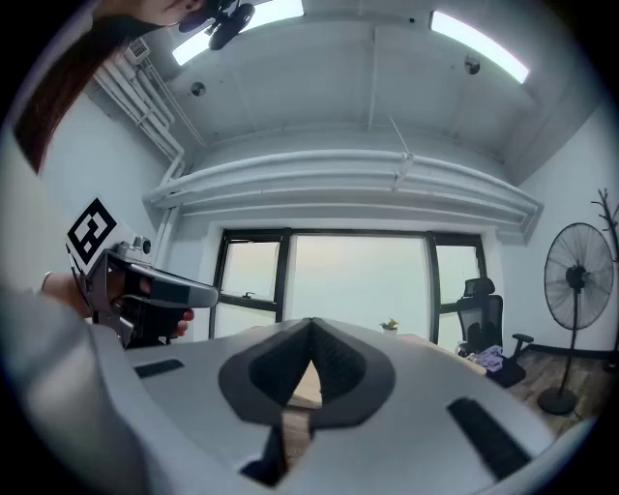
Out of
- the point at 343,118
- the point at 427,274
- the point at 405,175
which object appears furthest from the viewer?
the point at 343,118

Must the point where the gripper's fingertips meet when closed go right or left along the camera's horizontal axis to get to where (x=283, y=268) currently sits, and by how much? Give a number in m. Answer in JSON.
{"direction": "left", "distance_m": 0.303}

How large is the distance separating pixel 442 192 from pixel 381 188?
645 millimetres

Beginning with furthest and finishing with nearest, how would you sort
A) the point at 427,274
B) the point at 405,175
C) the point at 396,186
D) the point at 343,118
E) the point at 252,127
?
the point at 252,127, the point at 343,118, the point at 427,274, the point at 396,186, the point at 405,175

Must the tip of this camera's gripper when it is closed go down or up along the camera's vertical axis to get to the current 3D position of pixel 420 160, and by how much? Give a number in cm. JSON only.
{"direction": "up", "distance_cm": 71.9}

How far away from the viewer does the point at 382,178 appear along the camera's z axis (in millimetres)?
1102

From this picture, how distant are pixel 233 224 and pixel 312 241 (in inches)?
40.83

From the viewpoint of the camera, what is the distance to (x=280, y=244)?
1687 millimetres

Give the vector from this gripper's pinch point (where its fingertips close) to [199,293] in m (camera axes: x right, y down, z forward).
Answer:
(-0.107, -0.006, 0.018)

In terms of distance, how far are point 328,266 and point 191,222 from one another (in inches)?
78.26

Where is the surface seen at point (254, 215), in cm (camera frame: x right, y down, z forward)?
(-63.9, -36.1, 156.6)

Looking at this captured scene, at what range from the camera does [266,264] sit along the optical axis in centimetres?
172.5

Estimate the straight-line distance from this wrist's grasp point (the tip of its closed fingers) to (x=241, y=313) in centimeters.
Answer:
184.9

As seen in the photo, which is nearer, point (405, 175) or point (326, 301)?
point (405, 175)

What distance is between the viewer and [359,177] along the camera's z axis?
113.1cm

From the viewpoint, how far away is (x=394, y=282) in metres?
1.483

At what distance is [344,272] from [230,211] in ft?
5.076

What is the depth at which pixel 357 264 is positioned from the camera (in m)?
1.597

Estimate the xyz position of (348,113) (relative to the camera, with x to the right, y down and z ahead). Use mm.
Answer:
(491, -1778, 1514)

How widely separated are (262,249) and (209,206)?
0.986m

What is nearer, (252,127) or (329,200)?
(329,200)

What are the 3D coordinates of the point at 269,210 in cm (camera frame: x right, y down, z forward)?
(-46.7, -40.7, 155.4)

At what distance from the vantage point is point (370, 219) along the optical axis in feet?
4.539

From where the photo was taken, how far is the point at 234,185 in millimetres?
1304

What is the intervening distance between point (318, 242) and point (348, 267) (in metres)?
0.455

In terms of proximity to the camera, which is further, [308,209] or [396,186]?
[308,209]

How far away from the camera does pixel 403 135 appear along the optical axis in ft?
5.005
